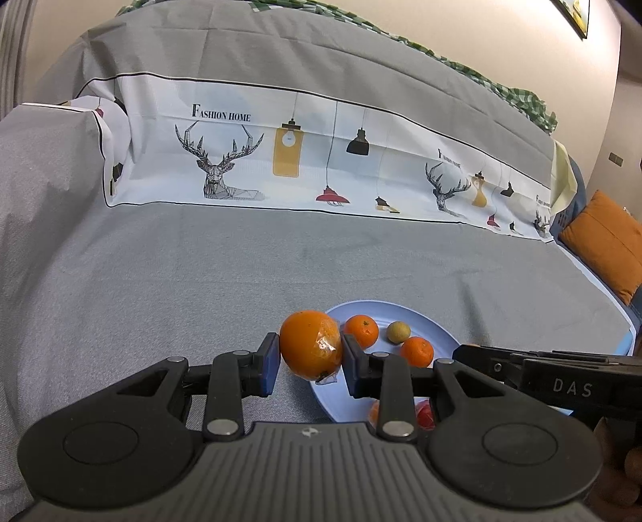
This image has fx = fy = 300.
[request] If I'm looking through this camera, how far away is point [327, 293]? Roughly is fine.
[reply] 39 centimetres
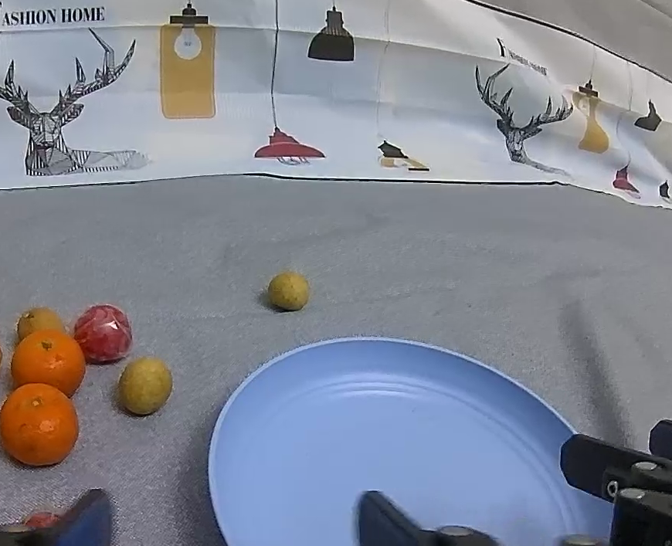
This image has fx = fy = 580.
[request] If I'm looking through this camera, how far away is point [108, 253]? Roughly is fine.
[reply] 39 centimetres
